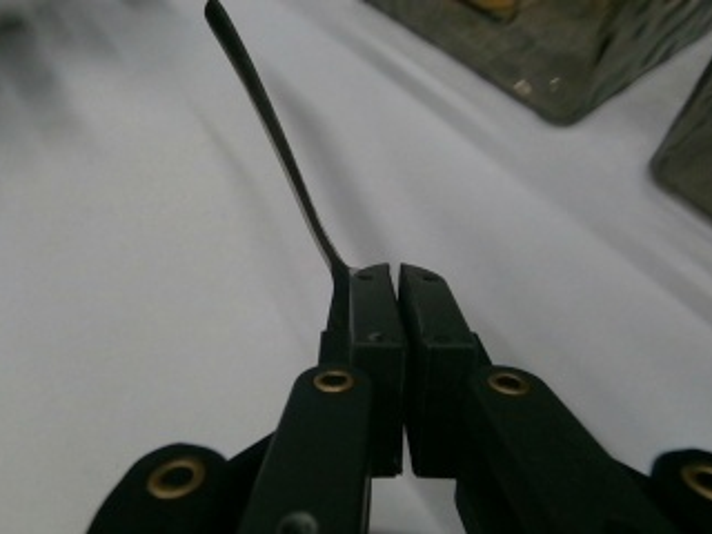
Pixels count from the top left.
### What is the direct line distance between the spoon handle at pixel (x=265, y=119) and the spot at pixel (x=677, y=339) in cm? Round it.
about 18 cm

### If you stretched a string from the spot at pixel (x=559, y=303) straight to the spot at pixel (x=268, y=30), how long would it be in cm? Round it.
about 21 cm

### Of the two, the spoon handle at pixel (x=265, y=119) and the spot at pixel (x=268, y=30), which one is farther back?
the spot at pixel (x=268, y=30)

### Say the depth of the spot at pixel (x=677, y=339). In cm, please. Round it.
about 15 cm

